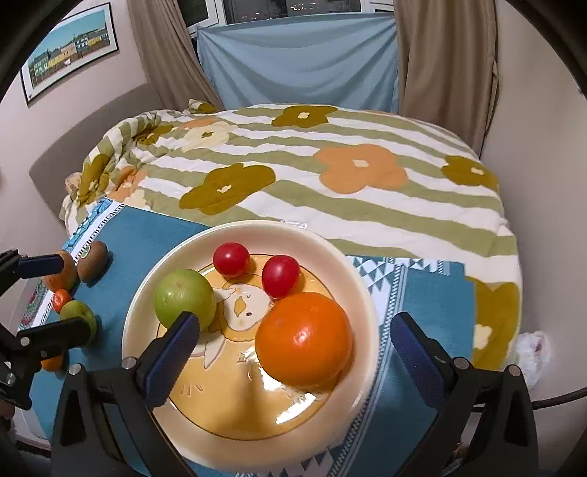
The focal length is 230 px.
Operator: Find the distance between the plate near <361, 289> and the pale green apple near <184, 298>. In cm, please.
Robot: 12.5 centimeters.
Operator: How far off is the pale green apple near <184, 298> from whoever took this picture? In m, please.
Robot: 0.144 meters.
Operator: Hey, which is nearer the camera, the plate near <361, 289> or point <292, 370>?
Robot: Point <292, 370>.
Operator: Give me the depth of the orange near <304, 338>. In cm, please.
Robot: 11.5 centimeters.
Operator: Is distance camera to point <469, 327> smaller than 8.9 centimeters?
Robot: No.
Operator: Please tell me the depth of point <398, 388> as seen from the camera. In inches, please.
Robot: 5.0 inches.
